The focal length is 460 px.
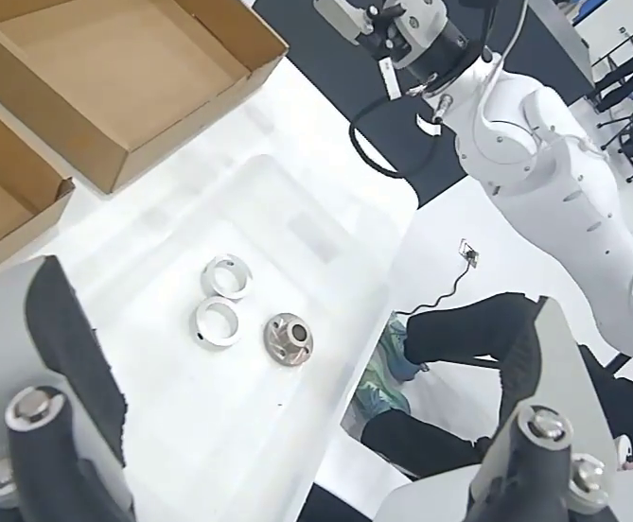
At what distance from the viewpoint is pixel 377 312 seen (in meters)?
0.454

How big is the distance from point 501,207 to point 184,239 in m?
0.348

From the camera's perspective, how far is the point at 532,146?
0.454 metres

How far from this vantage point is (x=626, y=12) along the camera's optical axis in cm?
545.3

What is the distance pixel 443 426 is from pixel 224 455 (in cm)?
137.0

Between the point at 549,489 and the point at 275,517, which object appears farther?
the point at 275,517

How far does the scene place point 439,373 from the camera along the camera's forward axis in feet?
5.556

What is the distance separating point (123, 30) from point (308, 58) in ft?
2.608

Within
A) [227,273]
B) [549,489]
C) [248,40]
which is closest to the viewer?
[549,489]

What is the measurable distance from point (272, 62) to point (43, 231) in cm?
34.1

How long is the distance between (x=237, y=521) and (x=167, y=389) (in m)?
0.123

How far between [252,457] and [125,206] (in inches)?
10.33

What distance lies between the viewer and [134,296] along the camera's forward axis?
0.395m

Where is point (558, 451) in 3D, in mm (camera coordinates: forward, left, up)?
(77, -42, -33)

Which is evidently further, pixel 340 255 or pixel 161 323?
pixel 340 255

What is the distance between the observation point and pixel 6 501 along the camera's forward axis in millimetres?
75

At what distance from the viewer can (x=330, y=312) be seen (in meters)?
0.523

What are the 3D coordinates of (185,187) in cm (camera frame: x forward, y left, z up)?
(48.3, 14.0, 7.9)

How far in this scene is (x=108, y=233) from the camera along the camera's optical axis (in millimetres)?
407

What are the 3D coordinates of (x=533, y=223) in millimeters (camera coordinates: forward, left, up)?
(510, -240, 41)

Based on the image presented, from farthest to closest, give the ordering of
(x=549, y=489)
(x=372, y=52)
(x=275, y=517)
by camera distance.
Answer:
(x=372, y=52) → (x=275, y=517) → (x=549, y=489)

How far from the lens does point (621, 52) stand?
18.124 feet

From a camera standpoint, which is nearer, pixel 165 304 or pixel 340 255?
pixel 165 304
